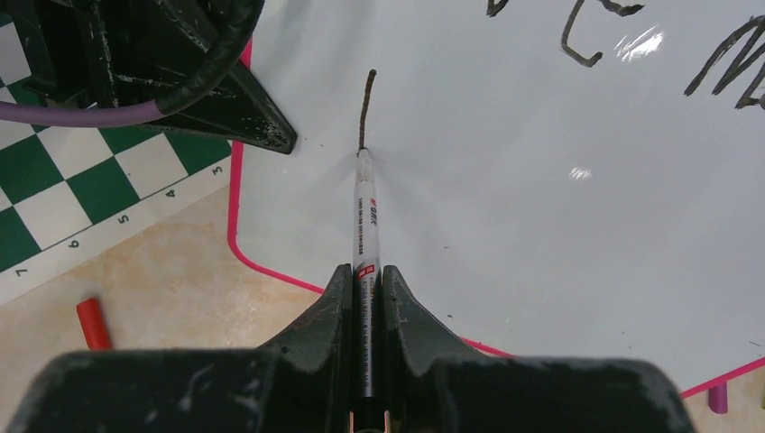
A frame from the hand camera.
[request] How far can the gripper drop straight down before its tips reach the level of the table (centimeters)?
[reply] 15.4
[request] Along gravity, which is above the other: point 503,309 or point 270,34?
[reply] point 270,34
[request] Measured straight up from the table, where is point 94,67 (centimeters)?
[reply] 13.1
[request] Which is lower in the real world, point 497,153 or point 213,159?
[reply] point 213,159
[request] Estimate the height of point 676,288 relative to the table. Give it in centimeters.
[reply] 11.0
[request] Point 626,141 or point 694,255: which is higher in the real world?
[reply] point 626,141
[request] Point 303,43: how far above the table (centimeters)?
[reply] 14.0
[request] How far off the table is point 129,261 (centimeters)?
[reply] 0.0
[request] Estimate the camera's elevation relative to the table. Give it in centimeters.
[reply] 30.2
